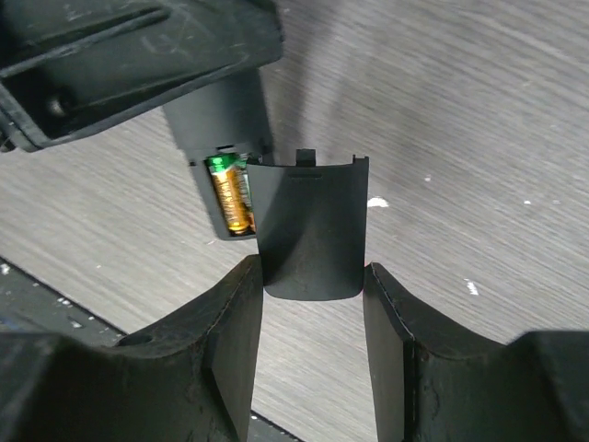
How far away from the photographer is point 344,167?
12.0 centimetres

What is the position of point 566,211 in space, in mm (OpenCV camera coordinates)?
(120, -4, 167)

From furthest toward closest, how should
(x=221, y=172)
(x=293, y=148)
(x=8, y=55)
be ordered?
(x=293, y=148), (x=221, y=172), (x=8, y=55)

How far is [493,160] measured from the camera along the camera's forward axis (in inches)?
6.67

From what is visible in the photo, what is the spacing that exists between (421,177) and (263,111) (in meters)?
0.079

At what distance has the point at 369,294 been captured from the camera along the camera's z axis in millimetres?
119

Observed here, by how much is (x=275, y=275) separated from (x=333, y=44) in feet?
0.345

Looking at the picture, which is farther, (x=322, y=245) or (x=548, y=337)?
(x=322, y=245)

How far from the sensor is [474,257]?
0.189 metres

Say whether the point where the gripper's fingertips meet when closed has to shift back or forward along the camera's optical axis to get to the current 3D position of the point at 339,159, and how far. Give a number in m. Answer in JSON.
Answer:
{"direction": "forward", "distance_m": 0.046}

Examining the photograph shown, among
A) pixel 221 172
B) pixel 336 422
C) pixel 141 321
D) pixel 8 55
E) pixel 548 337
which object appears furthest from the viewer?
pixel 141 321

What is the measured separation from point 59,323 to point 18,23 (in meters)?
0.279

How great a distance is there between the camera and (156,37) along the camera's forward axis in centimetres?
12.3

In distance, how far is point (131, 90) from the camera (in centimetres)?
13.1

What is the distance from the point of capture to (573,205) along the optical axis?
0.540 feet

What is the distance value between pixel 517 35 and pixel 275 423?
0.280 metres

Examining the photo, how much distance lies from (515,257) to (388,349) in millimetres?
130

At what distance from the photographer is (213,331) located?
80 mm

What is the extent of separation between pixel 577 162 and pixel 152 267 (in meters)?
0.246

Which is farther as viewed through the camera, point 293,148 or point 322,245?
point 293,148

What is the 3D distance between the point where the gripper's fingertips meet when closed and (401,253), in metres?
0.072

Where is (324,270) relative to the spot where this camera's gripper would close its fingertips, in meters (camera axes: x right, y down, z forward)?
(0.003, 0.000, -0.010)

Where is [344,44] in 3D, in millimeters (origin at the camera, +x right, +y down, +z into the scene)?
(22, -77, 173)

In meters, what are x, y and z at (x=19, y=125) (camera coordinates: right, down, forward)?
(-0.079, -0.028, 0.120)

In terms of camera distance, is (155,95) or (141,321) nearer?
(155,95)

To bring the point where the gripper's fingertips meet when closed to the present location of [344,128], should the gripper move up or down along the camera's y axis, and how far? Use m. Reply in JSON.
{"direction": "up", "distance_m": 0.061}

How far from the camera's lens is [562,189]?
0.537 feet
